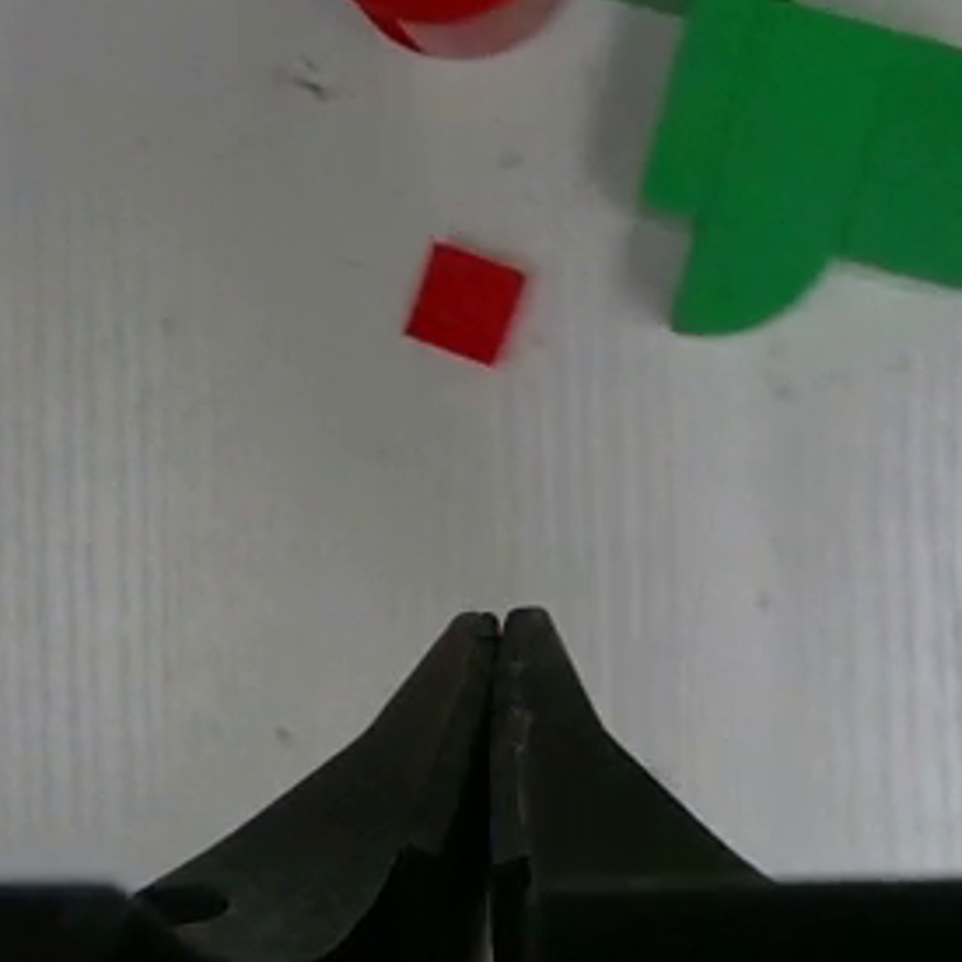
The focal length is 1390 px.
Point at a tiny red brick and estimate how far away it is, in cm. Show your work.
Pixel: (460, 302)
Edge pixels: (447, 353), (483, 258)
Size in pixels = sqrt((483 - 447)^2 + (353 - 258)^2) = 102 px
Actual size: about 1.6 cm
Distance from the camera = focal length * actual size / size in pixels = 1390 * 1.6 / 102 = 21.8 cm
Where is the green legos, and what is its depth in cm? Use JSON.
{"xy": [792, 110], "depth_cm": 18.8}
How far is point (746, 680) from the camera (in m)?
0.231
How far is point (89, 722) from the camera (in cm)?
23.9
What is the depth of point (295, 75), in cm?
22.2
